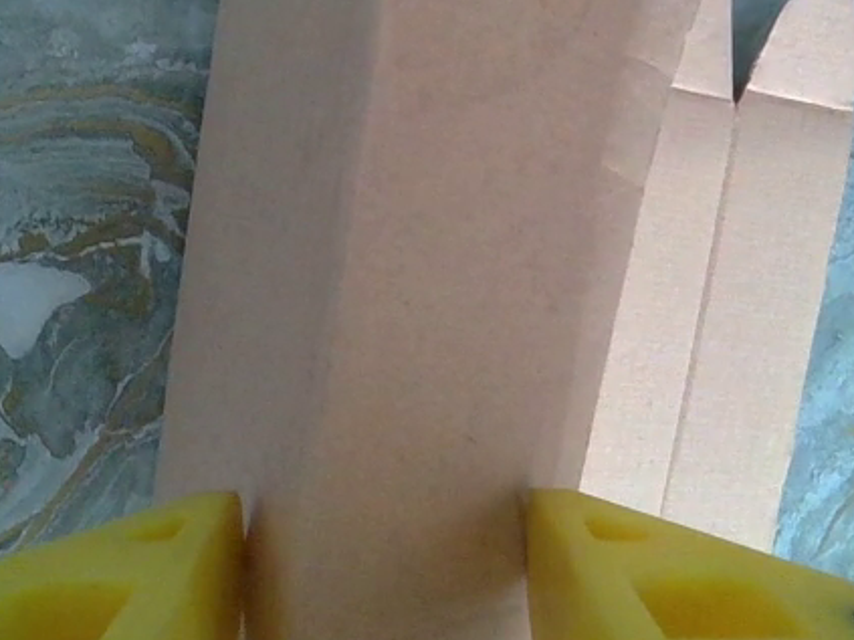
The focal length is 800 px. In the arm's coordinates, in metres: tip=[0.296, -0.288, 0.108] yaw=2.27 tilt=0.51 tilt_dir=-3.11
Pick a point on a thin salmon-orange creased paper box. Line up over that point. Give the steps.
Thin salmon-orange creased paper box: at (465, 126)
Going straight down, the gripper lands at: (380, 537)
Gap right in the image ≈ 0.004 m
Gap up in the image ≈ 0.046 m
Image right, in the arm's axes = (cos(yaw), sin(yaw)) = (cos(2.27), sin(2.27)) = (-0.644, 0.765)
Image up, in the arm's axes = (-sin(yaw), cos(yaw)) = (-0.765, -0.644)
Move = gap right × image right + gap up × image up = 0.004 × (-0.644, 0.765) + 0.046 × (-0.765, -0.644) = (-0.038, -0.027) m
Goal = tip + move = (0.296, -0.288) + (-0.038, -0.027) = (0.258, -0.315) m
Distance to move = √((-0.038)² + (-0.027)²) = 0.047 m
Already lined up (within 0.02 m)? 0.047 ≥ 0.02, so no
